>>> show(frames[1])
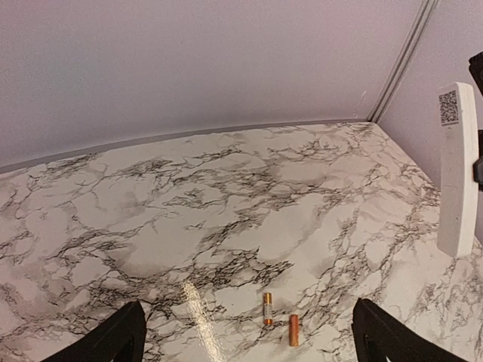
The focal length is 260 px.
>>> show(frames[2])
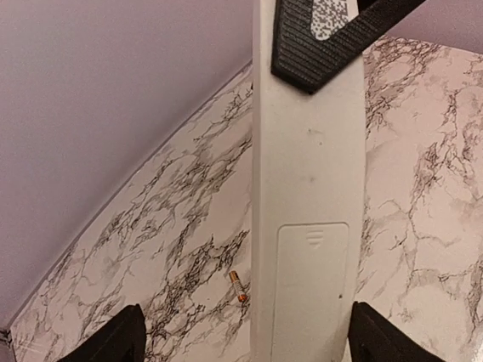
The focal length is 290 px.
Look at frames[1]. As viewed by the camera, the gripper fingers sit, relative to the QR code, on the left.
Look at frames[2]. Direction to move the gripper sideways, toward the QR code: right.
